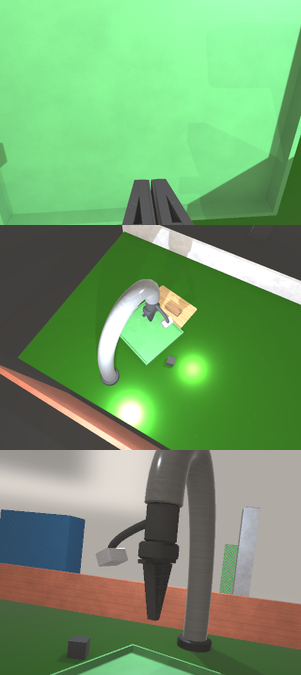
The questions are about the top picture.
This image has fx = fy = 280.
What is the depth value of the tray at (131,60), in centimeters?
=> Maybe 21.1 centimeters.
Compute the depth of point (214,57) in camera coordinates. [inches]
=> It's roughly 8.6 inches from the lens.
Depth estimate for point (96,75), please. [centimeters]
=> 21.3 centimeters, roughly.
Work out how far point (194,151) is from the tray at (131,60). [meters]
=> About 0.106 meters apart.
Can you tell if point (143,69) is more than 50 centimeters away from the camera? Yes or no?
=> No.
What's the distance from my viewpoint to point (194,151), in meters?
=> About 0.263 meters.
